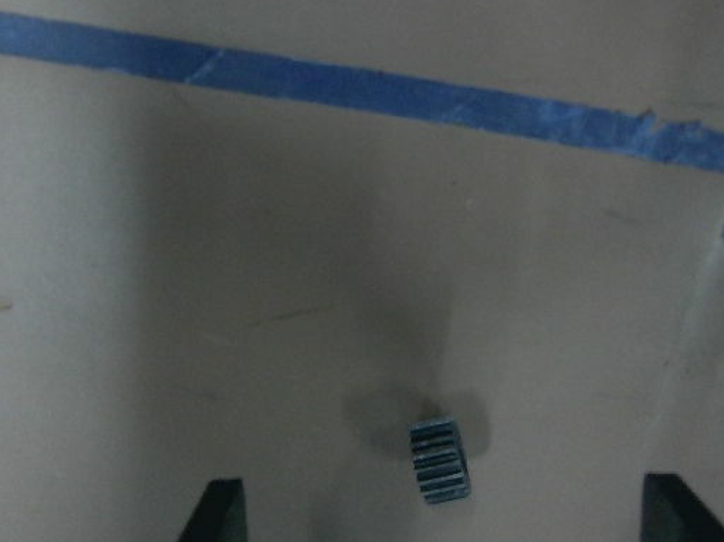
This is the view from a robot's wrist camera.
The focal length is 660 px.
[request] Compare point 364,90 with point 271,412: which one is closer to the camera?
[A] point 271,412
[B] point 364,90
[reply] B
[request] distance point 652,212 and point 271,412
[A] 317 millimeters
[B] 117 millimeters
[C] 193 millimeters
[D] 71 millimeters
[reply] B
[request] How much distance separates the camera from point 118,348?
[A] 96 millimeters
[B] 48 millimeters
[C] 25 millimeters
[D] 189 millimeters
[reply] D
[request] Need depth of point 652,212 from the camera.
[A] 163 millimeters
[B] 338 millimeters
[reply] A
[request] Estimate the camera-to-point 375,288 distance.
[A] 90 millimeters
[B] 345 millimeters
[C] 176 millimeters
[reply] C
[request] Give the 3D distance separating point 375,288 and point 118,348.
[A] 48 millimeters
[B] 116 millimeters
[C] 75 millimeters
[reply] C
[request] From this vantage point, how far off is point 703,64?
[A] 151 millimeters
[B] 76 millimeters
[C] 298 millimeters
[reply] A
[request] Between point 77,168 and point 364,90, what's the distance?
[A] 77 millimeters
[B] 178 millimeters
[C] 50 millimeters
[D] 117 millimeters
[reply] A
